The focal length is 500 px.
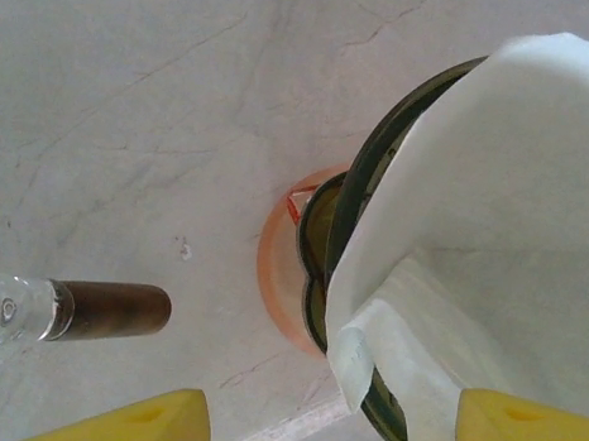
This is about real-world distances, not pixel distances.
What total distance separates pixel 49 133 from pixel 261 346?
5.89 inches

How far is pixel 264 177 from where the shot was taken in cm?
26.7

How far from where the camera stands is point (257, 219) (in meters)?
0.265

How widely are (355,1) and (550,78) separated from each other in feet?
0.678

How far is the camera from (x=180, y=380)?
25.5 cm

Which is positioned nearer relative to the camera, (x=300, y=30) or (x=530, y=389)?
(x=530, y=389)

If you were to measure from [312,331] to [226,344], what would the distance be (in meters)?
0.095

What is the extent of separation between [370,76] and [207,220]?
0.121 metres

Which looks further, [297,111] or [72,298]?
[297,111]

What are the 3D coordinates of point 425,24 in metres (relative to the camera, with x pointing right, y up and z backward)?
(0.077, 0.115, -0.287)

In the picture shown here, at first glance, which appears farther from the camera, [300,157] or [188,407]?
[300,157]

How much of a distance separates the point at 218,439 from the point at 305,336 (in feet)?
0.225

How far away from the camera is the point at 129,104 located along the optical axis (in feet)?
0.843

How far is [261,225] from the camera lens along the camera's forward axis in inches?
10.44

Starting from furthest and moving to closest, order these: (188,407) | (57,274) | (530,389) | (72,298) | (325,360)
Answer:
(325,360) → (57,274) → (72,298) → (530,389) → (188,407)

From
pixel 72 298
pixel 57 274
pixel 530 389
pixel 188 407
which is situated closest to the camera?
pixel 188 407

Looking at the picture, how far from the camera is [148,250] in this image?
25.5 cm

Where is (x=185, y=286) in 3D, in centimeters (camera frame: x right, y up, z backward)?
(-5.5, -3.4, -25.7)

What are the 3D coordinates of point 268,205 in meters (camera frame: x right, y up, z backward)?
(-0.013, 0.008, -0.266)

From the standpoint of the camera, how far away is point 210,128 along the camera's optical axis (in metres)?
0.263

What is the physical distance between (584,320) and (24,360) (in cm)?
24.0

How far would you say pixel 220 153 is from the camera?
0.264m

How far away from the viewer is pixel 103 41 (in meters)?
0.256
